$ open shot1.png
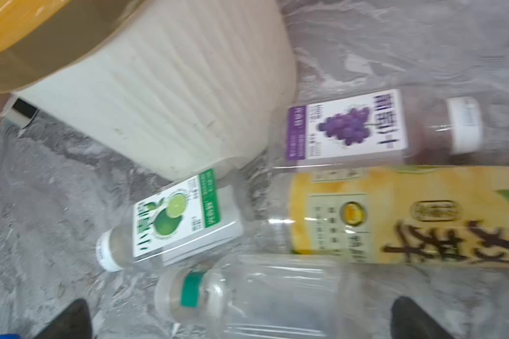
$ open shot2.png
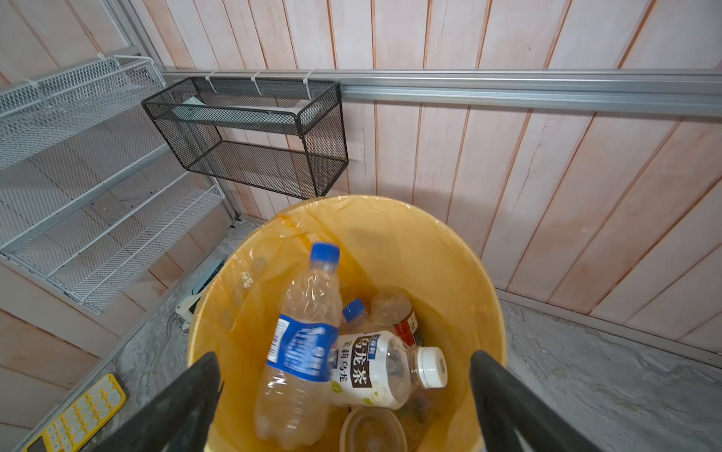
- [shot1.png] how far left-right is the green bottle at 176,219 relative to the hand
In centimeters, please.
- Left by 5.6 centimetres
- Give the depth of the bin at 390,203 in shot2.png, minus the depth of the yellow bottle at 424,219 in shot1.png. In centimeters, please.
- 10.7 centimetres
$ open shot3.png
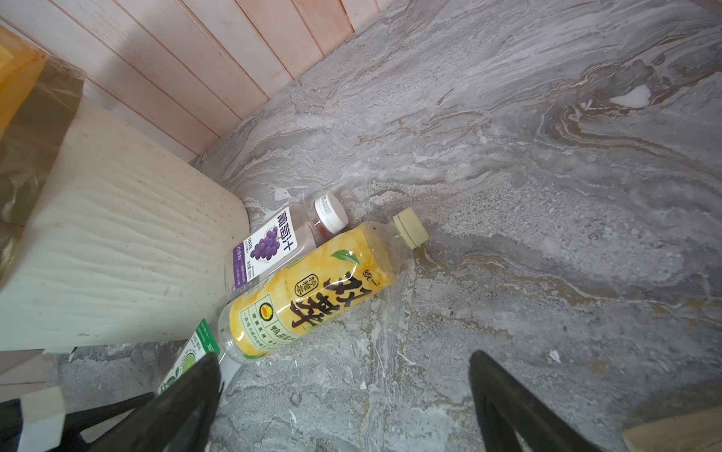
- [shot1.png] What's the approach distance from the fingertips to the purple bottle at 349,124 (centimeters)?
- 17.5 centimetres
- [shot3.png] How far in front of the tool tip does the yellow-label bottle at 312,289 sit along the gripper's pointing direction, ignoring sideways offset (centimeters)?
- 10.1 centimetres
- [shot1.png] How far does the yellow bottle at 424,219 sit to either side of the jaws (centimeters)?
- Right by 11.3 centimetres
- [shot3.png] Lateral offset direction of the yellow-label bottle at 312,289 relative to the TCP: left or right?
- Left
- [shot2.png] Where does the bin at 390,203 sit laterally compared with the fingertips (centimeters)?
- Right by 5.9 centimetres
